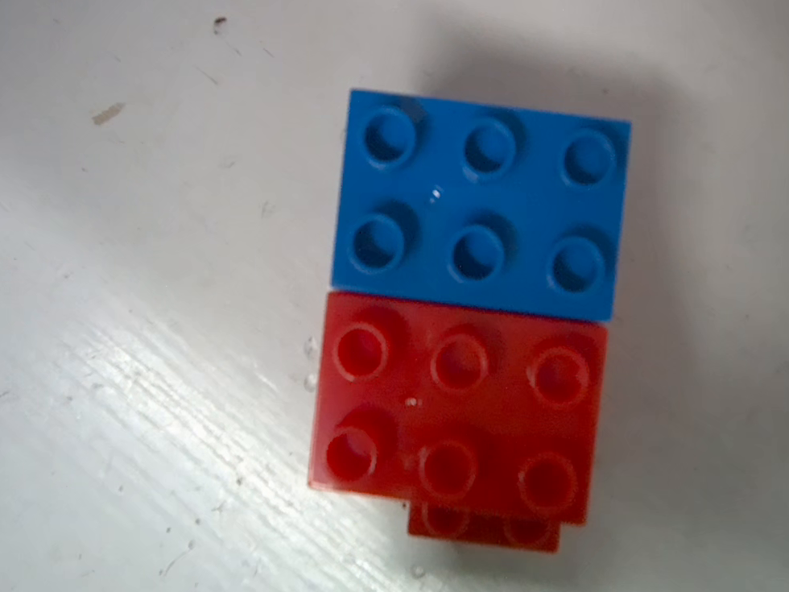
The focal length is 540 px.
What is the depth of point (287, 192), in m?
0.118
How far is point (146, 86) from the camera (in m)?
0.115
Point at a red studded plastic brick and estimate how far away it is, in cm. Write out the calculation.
Location: (459, 396)
Edge pixels: (318, 392), (595, 426)
Span in the image = sqrt((595 - 318)**2 + (426 - 392)**2) = 279 px
Actual span ~ 5.0 cm
Distance = focal length * actual span / span in the image = 540 * 5.0 / 279 = 9.7 cm
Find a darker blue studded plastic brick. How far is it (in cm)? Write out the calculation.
Location: (481, 198)
Edge pixels: (341, 190), (621, 223)
Span in the image = sqrt((621 - 341)**2 + (223 - 190)**2) = 282 px
Actual span ~ 4.9 cm
Distance = focal length * actual span / span in the image = 540 * 4.9 / 282 = 9.4 cm
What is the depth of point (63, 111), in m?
0.116
